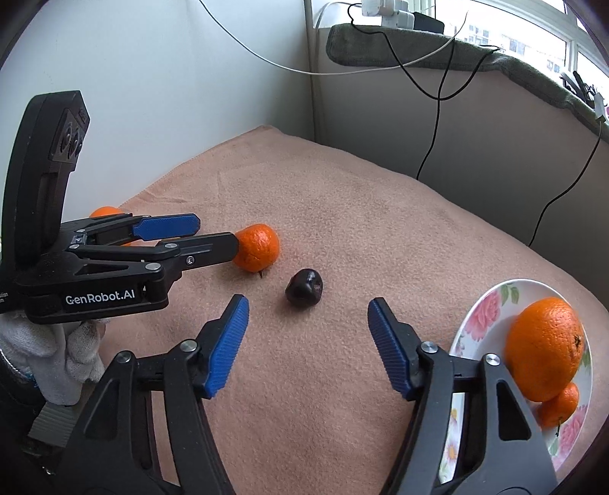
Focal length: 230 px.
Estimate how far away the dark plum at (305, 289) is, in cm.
15.9
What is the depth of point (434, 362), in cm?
6.3
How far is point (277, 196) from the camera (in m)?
0.25
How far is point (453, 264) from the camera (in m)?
0.17
